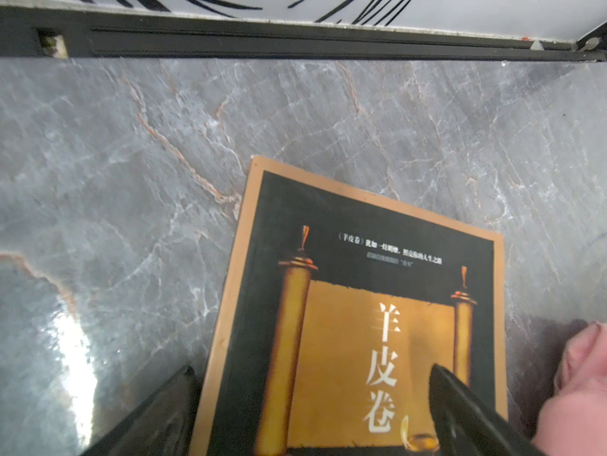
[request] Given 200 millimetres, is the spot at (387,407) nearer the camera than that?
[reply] yes
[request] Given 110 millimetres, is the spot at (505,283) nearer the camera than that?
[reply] no
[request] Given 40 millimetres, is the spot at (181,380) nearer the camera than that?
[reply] no
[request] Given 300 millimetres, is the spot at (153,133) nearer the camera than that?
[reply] yes
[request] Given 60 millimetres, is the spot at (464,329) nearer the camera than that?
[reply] no
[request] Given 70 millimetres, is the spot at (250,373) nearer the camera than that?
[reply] no
